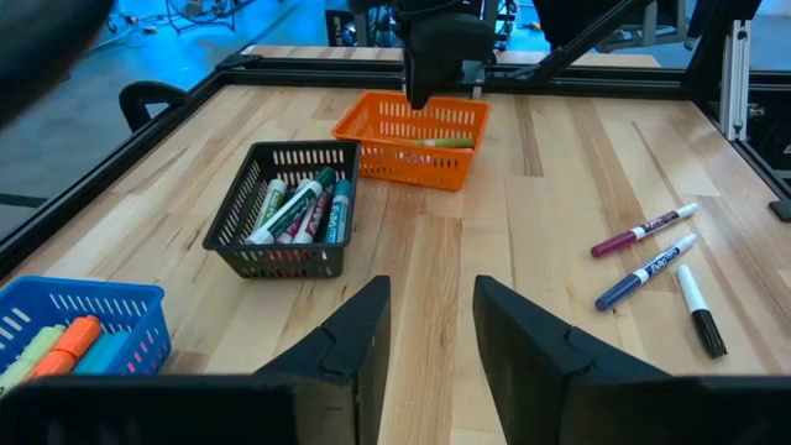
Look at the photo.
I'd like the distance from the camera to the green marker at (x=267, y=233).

33.6 centimetres

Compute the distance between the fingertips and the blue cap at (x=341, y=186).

31.1 centimetres

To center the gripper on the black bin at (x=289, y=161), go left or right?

left

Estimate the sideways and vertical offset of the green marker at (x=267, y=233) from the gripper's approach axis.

12.1 centimetres left and 6.4 centimetres down

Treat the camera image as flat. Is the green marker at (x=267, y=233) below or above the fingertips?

above

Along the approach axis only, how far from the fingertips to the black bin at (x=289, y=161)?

32.0 centimetres

